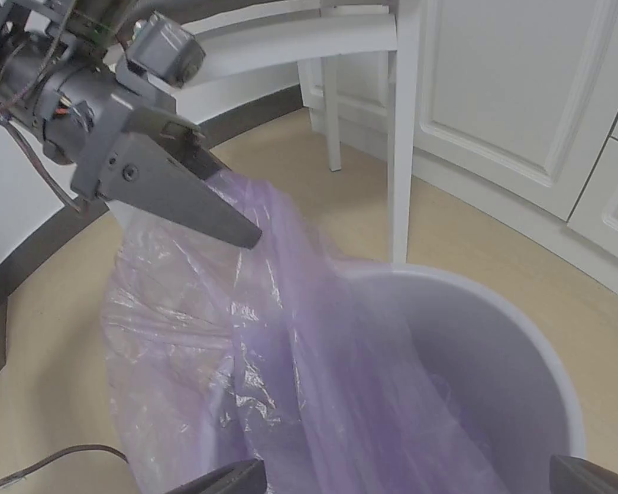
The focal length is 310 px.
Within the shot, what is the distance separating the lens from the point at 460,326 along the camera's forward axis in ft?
0.672

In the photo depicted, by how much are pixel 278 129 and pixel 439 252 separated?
29.74 inches

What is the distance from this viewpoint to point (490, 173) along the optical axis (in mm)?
521

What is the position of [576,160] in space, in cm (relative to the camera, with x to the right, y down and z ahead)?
(39.8, -16.0, 36.0)

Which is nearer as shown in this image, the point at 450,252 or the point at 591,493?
the point at 591,493

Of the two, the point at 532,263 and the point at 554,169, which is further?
the point at 532,263

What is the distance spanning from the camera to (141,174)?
12.5cm

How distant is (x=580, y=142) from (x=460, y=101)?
0.227m

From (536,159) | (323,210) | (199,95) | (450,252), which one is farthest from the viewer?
(199,95)

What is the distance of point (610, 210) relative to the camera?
335 mm

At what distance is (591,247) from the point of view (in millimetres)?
396

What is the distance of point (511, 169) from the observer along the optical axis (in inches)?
18.66

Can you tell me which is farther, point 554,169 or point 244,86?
point 244,86

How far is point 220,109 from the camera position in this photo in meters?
0.998

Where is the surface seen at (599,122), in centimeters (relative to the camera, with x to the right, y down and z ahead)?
(38.9, -20.6, 30.3)

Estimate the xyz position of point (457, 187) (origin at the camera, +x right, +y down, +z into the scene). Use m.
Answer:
(0.315, -0.141, 0.622)

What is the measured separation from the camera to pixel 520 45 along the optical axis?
0.358 metres

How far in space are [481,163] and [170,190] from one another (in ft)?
1.863

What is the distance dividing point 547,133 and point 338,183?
47.1 centimetres

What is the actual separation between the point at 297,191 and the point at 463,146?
0.392 meters

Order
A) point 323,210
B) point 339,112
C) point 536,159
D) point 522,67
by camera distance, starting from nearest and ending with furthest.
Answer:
point 522,67 < point 536,159 < point 323,210 < point 339,112

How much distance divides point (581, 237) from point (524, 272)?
0.126 meters

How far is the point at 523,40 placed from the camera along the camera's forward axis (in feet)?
1.145
